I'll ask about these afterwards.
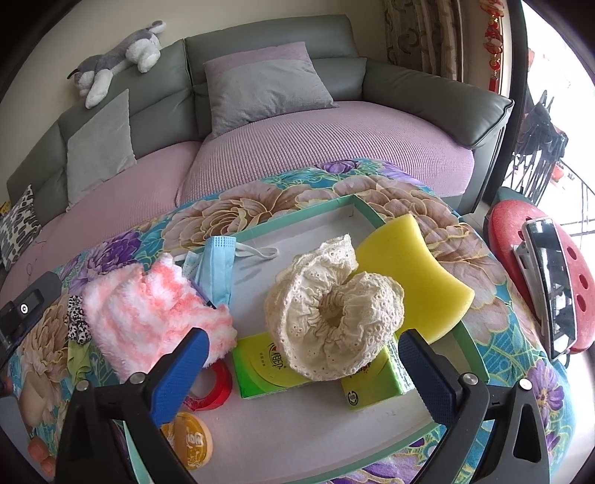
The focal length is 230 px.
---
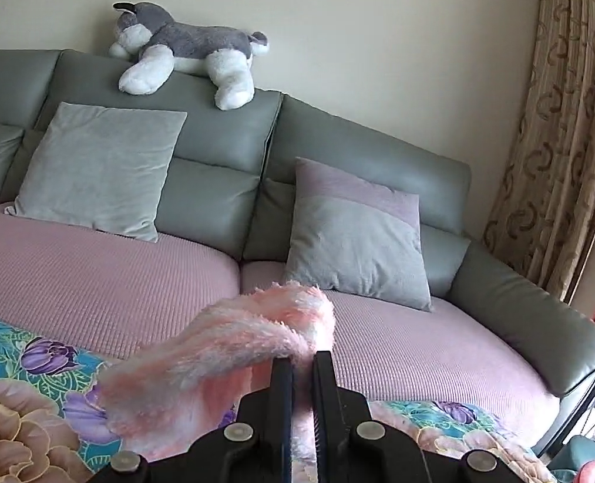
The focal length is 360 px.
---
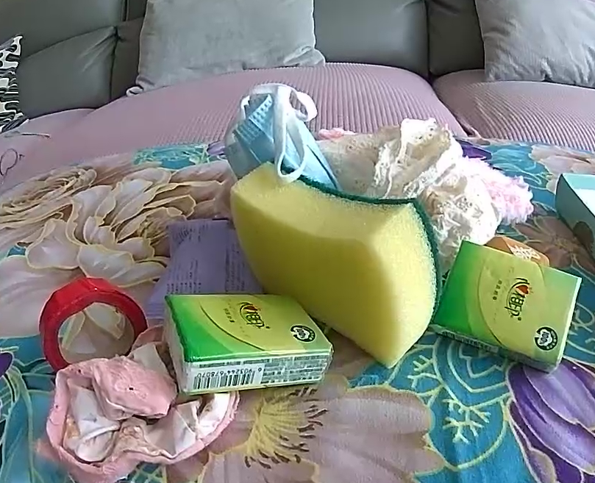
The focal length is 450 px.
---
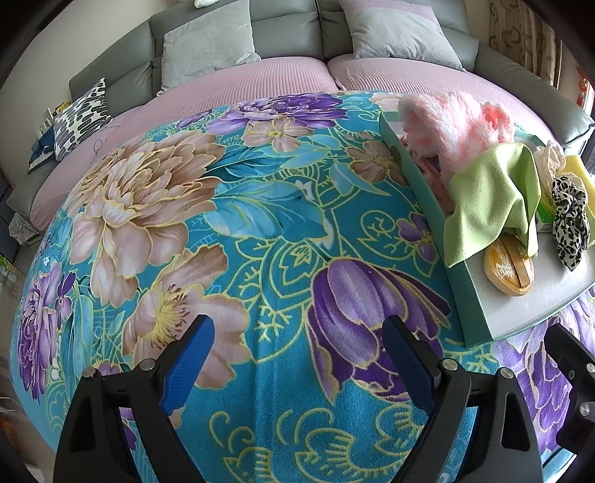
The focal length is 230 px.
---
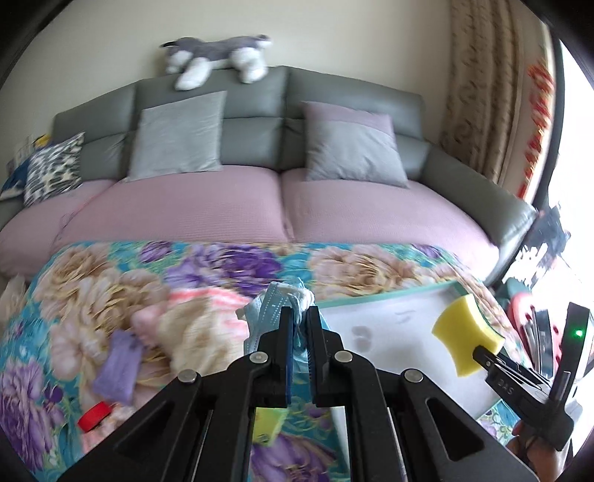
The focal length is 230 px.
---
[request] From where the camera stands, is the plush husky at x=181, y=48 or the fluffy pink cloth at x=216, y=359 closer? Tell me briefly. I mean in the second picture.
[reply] The fluffy pink cloth, it seems.
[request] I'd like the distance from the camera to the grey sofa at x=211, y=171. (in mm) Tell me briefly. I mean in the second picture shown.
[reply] Estimated at 1002 mm.
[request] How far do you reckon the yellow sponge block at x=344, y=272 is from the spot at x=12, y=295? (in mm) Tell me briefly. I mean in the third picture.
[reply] My estimate is 254 mm.
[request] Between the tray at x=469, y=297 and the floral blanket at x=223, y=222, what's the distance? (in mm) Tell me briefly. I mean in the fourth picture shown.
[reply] roughly 181 mm
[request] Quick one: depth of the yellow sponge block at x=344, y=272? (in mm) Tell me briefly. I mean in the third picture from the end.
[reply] I'd say 172 mm.
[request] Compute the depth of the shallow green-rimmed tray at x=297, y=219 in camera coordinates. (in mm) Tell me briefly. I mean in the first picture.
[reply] The depth is 245 mm.
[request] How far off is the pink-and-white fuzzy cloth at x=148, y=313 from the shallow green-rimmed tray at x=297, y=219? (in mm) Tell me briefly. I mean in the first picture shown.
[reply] Estimated: 176 mm.
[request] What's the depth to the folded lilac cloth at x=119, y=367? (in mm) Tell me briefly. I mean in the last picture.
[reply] It's about 189 mm away.
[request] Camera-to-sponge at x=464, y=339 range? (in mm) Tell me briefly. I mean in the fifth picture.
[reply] Somewhere near 210 mm.
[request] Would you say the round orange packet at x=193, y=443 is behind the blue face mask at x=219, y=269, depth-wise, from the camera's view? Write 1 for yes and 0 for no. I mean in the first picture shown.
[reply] 0
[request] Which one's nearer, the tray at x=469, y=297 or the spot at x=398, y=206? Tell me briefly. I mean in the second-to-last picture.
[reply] The tray at x=469, y=297 is in front.
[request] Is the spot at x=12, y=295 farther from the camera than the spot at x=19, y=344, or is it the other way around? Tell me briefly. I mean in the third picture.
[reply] The spot at x=12, y=295 sits farther back.
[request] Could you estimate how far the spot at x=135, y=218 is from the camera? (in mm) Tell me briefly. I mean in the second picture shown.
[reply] 784 mm.
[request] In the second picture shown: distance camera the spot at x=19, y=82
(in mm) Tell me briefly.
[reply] 858 mm, roughly.
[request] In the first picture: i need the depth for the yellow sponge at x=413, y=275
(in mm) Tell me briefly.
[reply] The camera is 145 mm from the yellow sponge at x=413, y=275.
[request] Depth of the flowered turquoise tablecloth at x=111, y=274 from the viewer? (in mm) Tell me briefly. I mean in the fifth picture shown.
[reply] 319 mm.
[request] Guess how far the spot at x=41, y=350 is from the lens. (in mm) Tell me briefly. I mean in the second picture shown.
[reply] Around 348 mm.
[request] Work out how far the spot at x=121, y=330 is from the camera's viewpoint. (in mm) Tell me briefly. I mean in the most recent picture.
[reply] Estimated at 246 mm.
